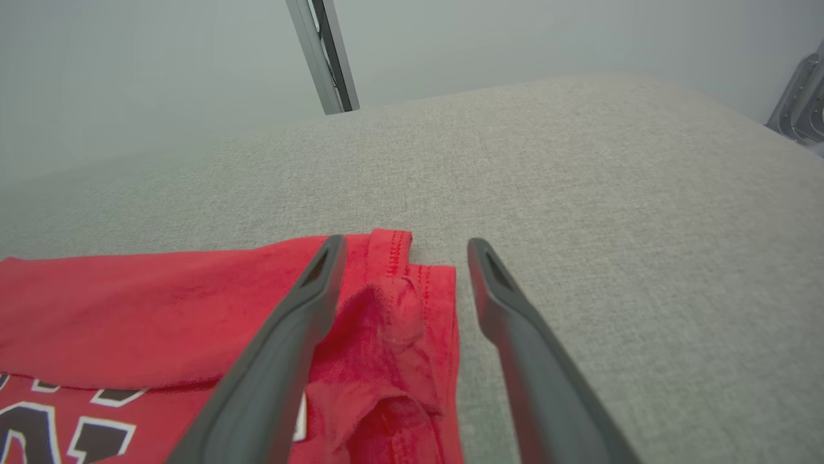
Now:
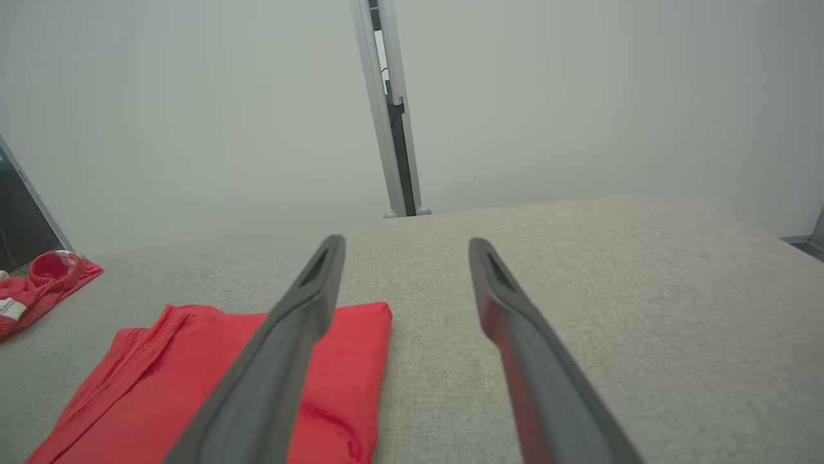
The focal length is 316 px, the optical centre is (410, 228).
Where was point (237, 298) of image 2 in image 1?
[92, 226]
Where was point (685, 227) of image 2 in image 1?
[639, 101]
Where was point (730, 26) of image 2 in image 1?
out of view
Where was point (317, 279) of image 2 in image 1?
on the gripper
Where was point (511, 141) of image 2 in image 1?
[455, 19]
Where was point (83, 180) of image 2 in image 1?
out of view
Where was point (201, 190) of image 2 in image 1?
[91, 107]
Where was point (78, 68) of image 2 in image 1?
out of view
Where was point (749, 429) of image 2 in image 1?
[687, 336]
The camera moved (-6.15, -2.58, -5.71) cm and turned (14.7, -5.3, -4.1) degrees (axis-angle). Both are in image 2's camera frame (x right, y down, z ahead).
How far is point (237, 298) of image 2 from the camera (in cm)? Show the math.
Match in image 1: (92, 226)
Lens distortion: too large to triangulate
Depth ≈ 32.8 cm
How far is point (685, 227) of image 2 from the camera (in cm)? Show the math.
Match in image 1: (639, 101)
Lens distortion: too large to triangulate
Depth ≈ 33.3 cm
